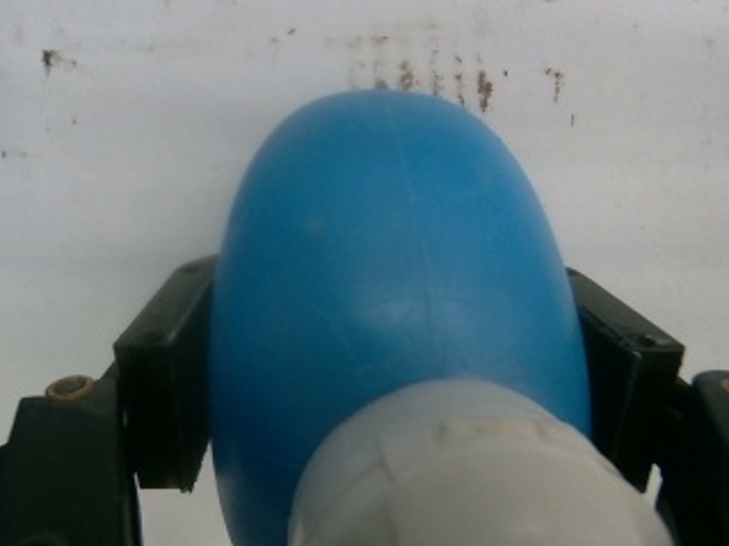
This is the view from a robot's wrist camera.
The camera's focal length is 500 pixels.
Query: Could you tell me how far apart the point at (190, 197) and the point at (723, 35) really are?
Result: Approx. 0.247 metres
Query: The point at (449, 320) vs the point at (460, 62): is the first one nearer the camera?
Result: Yes
Query: Does the point at (151, 39) lie beyond 0.43 metres of the camera?
Result: No
Query: Give the depth of the point at (723, 35) relative to the camera.
Result: Approx. 0.235 metres
Query: Depth reading at the point at (190, 197)?
Result: Approx. 0.206 metres
Query: Can you tell me whether the point at (133, 126) or the point at (286, 332) is closer to the camera?
Result: The point at (286, 332)
